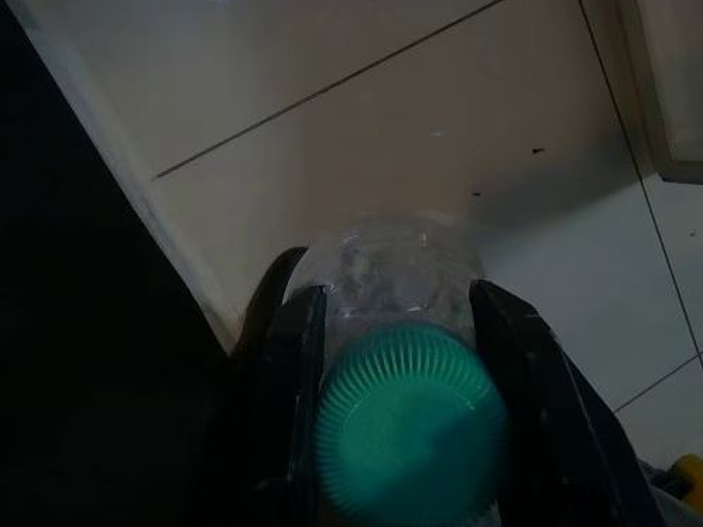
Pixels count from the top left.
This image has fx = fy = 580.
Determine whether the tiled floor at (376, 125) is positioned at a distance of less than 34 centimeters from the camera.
No.

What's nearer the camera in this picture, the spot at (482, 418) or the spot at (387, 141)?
The spot at (482, 418).

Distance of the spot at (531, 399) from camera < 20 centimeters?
Yes.

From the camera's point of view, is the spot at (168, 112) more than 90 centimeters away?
No.

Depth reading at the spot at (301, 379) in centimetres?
Around 8.0 centimeters.

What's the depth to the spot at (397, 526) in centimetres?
Around 7.7 centimeters.

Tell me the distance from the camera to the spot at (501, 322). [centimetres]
Around 8.9 centimeters.

